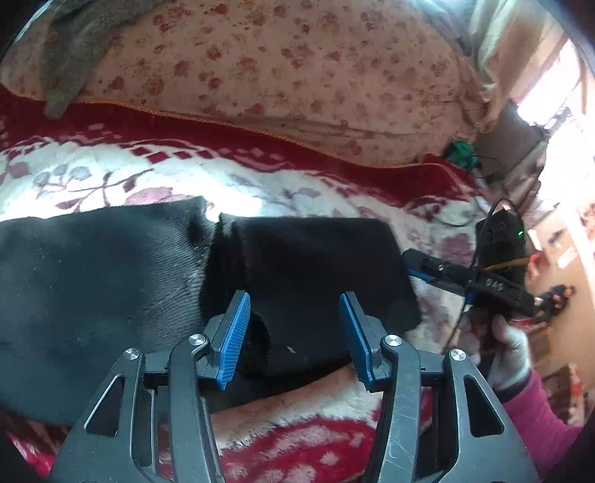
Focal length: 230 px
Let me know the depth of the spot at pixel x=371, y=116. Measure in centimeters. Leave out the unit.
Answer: 44
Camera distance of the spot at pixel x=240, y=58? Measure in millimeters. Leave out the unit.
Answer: 291
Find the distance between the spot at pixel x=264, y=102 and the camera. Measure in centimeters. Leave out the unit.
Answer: 34
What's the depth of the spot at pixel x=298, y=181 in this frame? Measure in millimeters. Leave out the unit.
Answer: 310
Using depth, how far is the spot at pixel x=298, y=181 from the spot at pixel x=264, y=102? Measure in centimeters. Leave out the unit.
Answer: 17
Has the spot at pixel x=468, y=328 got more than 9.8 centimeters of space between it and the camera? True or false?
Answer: true
